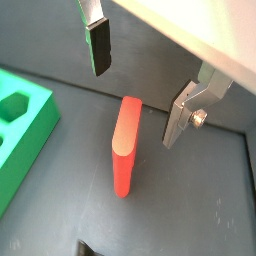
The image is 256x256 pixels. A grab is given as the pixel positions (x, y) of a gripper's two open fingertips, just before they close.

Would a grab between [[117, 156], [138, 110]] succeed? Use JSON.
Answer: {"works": false, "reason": "finger_hits_object"}

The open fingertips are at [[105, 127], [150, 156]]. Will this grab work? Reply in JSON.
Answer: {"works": true}

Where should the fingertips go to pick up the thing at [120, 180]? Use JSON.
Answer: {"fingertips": [[109, 137], [144, 147]]}

